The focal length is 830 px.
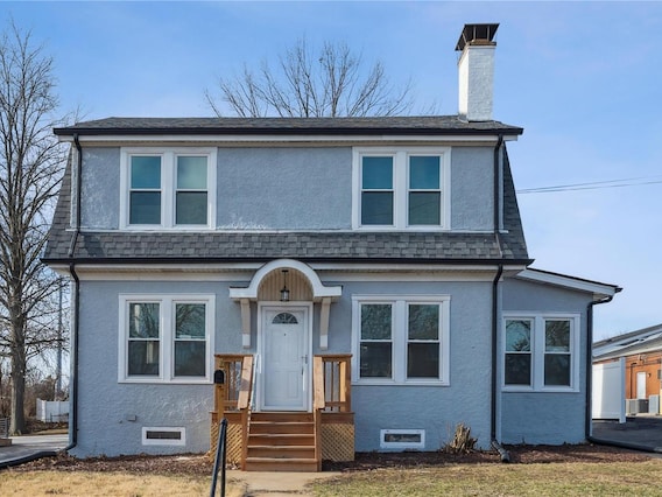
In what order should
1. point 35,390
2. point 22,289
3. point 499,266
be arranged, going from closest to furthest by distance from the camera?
point 499,266 < point 22,289 < point 35,390

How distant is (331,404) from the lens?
13.7m

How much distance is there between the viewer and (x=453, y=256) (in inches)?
579

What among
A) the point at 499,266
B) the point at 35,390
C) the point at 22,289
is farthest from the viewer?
the point at 35,390

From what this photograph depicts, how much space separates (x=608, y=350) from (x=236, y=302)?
32761mm

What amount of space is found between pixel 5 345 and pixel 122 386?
513 inches

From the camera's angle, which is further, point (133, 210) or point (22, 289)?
point (22, 289)

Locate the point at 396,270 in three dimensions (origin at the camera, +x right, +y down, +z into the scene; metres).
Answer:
(1.17, 0.38, 14.77)

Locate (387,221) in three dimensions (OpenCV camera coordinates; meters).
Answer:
(1.04, -0.50, 15.25)

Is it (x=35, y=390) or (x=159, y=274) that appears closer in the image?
(x=159, y=274)

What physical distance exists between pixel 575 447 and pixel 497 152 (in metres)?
5.84

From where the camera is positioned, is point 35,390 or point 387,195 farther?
point 35,390

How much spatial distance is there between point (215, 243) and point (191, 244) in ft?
1.37

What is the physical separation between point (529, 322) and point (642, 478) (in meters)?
5.59

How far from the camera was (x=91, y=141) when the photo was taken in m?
15.2

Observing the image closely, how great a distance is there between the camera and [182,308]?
595 inches

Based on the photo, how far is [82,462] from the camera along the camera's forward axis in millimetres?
13867

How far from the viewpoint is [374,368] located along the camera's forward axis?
48.9 feet

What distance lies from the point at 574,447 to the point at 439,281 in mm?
4300

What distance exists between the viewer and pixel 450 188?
15.2 metres

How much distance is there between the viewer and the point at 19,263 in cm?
2653

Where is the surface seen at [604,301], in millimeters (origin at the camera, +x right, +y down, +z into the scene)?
(5647, 1096, 17125)

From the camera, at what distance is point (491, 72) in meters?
16.4
